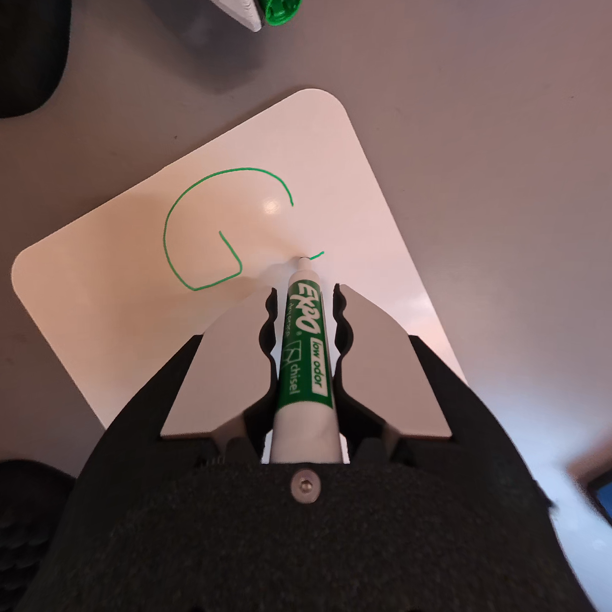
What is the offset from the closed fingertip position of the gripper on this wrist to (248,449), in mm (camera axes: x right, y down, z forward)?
(-13, 41, -86)

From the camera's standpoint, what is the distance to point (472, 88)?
145mm

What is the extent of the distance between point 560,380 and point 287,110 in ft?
0.781

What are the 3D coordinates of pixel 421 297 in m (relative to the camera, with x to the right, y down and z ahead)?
(0.072, -0.005, 0.161)

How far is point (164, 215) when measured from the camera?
156 mm

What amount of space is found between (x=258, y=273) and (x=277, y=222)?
33 millimetres

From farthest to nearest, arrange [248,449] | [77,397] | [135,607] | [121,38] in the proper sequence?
[77,397]
[121,38]
[248,449]
[135,607]

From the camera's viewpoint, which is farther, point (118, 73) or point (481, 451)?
point (118, 73)

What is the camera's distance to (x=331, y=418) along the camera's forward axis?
0.223 ft

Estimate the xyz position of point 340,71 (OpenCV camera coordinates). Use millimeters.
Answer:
(20, -132, 145)

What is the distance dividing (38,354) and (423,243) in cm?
25.8

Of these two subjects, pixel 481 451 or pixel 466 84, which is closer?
pixel 481 451

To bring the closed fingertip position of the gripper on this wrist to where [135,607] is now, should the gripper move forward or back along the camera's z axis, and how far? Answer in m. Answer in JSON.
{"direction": "back", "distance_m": 0.108}

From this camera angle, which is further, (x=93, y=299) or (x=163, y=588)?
(x=93, y=299)

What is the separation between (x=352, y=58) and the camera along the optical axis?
0.472ft

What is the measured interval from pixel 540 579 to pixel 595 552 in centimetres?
25.7

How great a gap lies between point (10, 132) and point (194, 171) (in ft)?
0.364

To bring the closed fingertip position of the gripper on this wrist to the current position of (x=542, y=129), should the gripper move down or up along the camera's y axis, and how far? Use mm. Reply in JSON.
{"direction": "up", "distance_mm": 93}

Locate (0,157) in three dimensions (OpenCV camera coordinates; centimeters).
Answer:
(-18.2, -8.9, 15.4)

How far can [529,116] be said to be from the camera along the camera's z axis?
0.480 ft

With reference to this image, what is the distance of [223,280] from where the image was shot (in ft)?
0.527

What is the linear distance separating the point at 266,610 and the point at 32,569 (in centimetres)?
25.6

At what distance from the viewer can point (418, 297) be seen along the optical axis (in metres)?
0.161

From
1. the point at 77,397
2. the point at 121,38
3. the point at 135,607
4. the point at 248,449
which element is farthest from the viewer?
the point at 77,397

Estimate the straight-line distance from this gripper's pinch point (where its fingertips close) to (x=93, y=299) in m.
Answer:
0.137

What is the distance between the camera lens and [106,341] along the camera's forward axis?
0.167 metres

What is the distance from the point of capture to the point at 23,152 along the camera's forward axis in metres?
0.153
